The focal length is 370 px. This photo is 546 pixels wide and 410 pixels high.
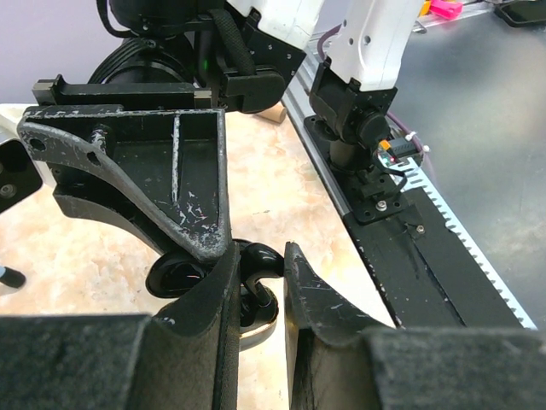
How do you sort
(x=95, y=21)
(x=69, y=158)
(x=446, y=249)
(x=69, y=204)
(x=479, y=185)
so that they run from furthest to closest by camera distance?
(x=95, y=21), (x=479, y=185), (x=446, y=249), (x=69, y=204), (x=69, y=158)

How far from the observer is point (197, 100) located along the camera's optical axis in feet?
0.622

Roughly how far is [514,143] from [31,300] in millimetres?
665

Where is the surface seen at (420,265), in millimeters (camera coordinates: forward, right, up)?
(426, 169, -69)

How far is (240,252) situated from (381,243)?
13.19 inches

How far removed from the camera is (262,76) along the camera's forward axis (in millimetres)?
275

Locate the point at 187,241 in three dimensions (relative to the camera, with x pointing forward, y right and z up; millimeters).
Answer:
(151, -35, -15)

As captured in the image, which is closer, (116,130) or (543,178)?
(116,130)

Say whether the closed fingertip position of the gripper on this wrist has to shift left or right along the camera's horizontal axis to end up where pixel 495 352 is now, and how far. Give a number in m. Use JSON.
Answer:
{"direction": "right", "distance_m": 0.023}

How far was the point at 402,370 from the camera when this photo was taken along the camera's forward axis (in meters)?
0.040

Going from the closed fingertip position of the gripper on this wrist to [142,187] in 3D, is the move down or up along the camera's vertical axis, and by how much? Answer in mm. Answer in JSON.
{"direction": "up", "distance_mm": 27}

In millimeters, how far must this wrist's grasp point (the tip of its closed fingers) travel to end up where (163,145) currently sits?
81

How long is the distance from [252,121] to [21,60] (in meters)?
0.366

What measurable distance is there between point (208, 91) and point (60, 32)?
493 mm

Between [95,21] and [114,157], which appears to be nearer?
[114,157]

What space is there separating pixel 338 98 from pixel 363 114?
0.032 metres

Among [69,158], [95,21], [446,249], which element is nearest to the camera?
[69,158]

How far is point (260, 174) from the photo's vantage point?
0.517 m

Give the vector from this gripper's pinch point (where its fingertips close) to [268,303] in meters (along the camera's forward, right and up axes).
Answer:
(0.002, 0.001, -0.021)

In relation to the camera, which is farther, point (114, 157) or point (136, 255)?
point (136, 255)

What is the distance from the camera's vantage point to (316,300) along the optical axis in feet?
0.296

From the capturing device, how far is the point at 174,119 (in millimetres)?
180

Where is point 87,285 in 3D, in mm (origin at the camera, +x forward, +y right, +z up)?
(430, -220, -96)

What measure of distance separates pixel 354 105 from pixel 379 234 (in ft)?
0.529

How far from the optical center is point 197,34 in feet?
0.865

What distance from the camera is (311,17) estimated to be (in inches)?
10.83

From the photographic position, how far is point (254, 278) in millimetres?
145
